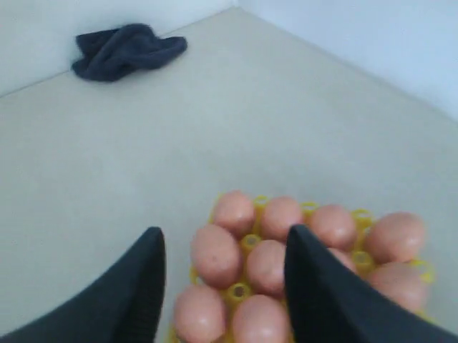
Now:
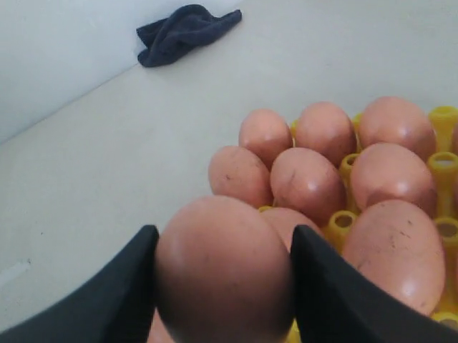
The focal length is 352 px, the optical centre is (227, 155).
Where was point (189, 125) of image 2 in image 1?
[144, 165]
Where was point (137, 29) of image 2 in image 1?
[76, 36]
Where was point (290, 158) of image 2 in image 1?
[269, 253]
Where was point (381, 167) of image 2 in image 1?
hidden
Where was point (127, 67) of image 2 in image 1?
[57, 72]
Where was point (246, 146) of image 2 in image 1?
[221, 223]
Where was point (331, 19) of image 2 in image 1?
[270, 79]
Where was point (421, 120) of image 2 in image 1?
[353, 228]
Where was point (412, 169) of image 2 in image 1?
hidden
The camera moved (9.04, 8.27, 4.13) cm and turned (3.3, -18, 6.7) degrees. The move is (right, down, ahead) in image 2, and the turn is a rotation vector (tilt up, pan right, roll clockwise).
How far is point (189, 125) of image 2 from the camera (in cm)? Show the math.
In image 1: (144, 165)
Lens distortion: small
Corrected for the turn = (144, 165) rotated by (-3.3, 18, -6.7) degrees = (259, 188)
Shift in x = 259 - 189 = 70 px
Pixels from centre = 259 - 227 = 32 px
Depth = (focal length * move right - pixels from centre * move ahead) / shift = (352 * 9.04 - 32 * 4.13) / 70 = (3182.08 - 132.16) / 70 = 3049.92 / 70 = 43.6 cm
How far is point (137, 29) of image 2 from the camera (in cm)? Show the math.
In image 1: (76, 36)
Lens distortion: small
Corrected for the turn = (76, 36) rotated by (-3.3, 18, -6.7) degrees = (186, 77)
Shift in x = 186 - 137 = 49 px
Pixels from centre = 186 - 227 = -41 px
Depth = (focal length * move right - pixels from centre * move ahead) / shift = (352 * 9.04 - (-41) * 4.13) / 49 = (3182.08 - (-169.33)) / 49 = 3351.41 / 49 = 68.4 cm
